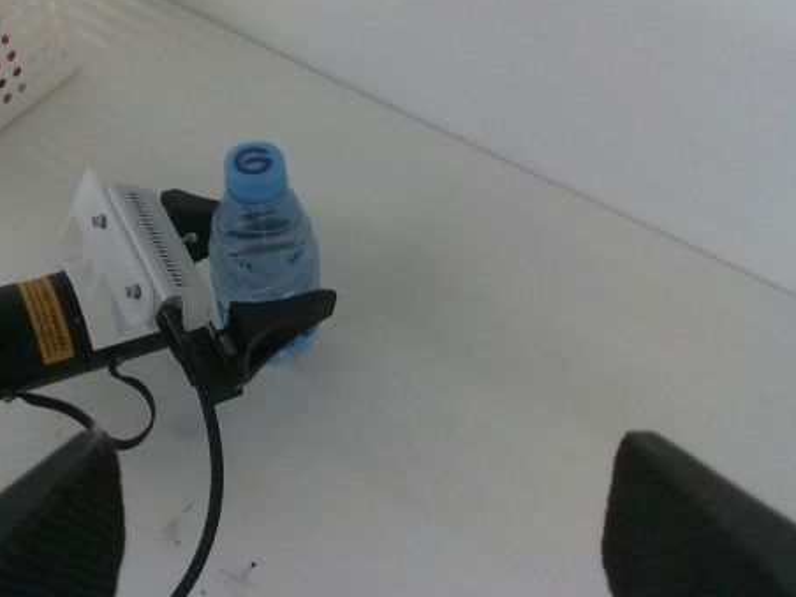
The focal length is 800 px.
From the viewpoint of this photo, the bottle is 42 cm away.
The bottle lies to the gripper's left.
